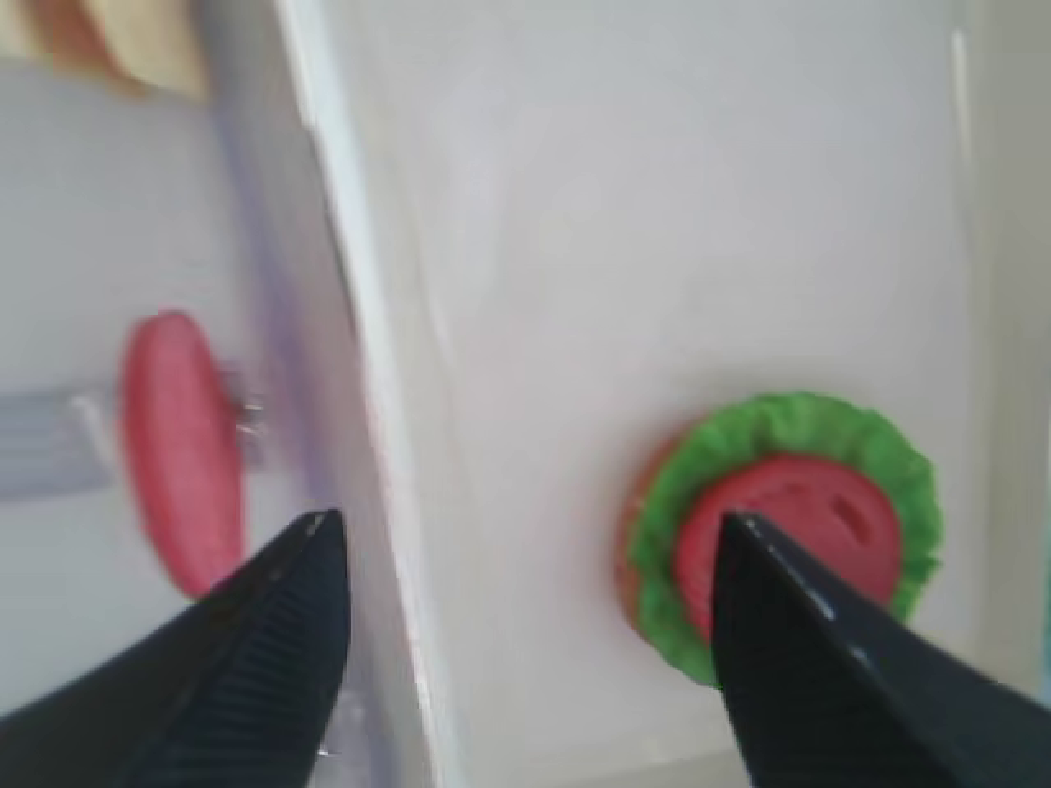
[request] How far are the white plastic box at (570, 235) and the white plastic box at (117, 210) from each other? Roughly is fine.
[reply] about 0.14 m
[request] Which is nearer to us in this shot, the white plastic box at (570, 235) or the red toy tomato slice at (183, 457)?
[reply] the red toy tomato slice
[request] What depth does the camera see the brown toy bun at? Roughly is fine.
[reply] about 0.29 m
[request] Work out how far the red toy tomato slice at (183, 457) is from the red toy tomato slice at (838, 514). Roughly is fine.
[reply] about 0.22 m
